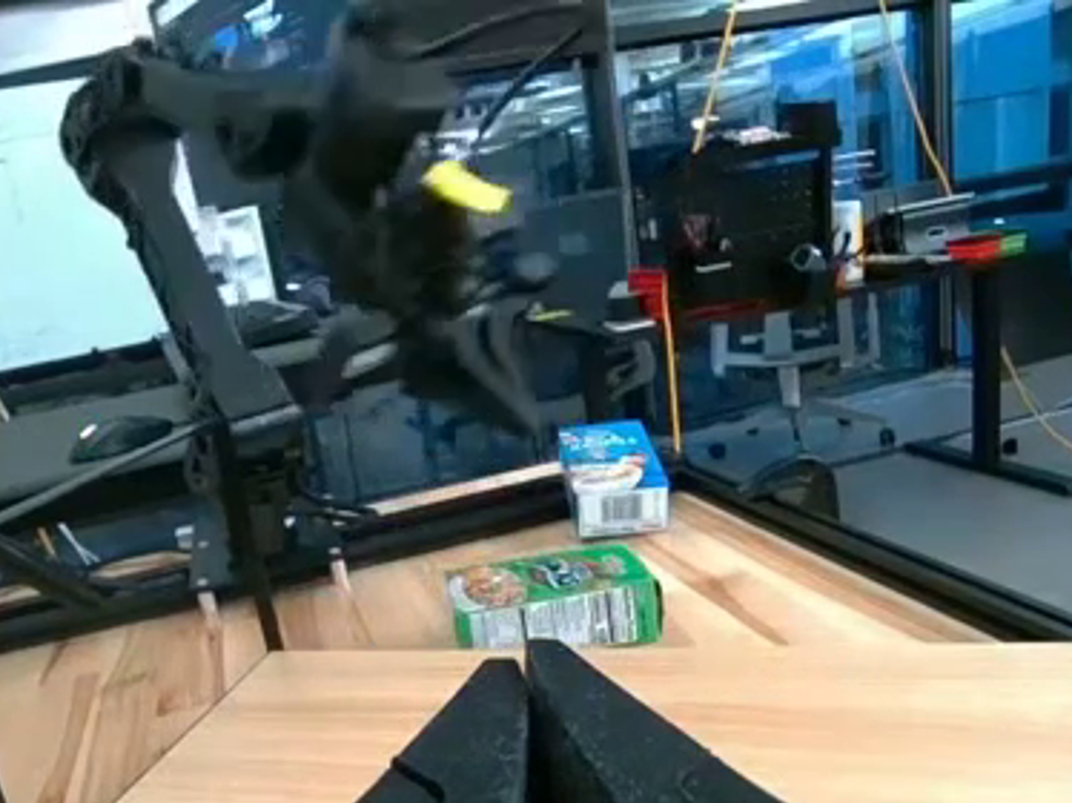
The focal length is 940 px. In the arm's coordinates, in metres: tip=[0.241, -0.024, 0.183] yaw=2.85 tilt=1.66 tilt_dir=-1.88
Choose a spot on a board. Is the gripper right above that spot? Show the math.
Board: pixel (766, 747)
Going straight down, the gripper lands: below the image
Error right in the image ≈ 0.092 m
Error up in the image ≈ 0.225 m
Image right, in the arm's axes = (cos(yaw), sin(yaw)) = (cos(2.85), sin(2.85)) = (-0.958, 0.287)
Image up, in the arm's axes = (-sin(yaw), cos(yaw)) = (-0.287, -0.958)
Move = error right · image right + error up · image up = 0.092 · (-0.958, 0.287) + 0.225 · (-0.287, -0.958) = (-0.153, -0.189) m
Target = tip + move = (0.241, -0.024) + (-0.153, -0.189) = (0.088, -0.213) m
Length of the move = √((-0.153)² + (-0.189)²) = 0.243 m
Lined up (within 0.02 m)? 0.243 ≥ 0.02, so no
